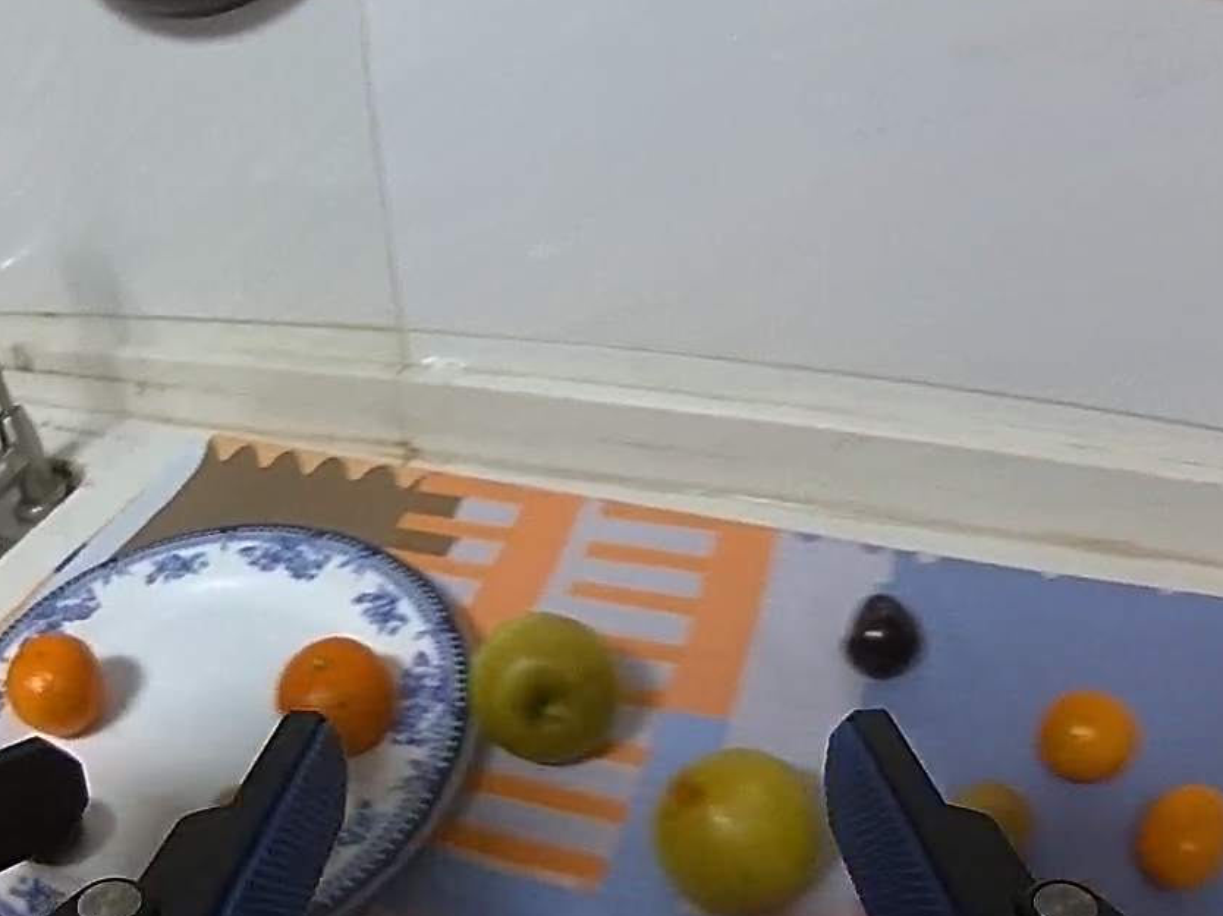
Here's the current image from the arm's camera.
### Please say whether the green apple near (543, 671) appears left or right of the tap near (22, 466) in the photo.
Right.

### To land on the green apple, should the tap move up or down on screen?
Down.

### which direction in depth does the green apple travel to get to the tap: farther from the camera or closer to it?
Farther.

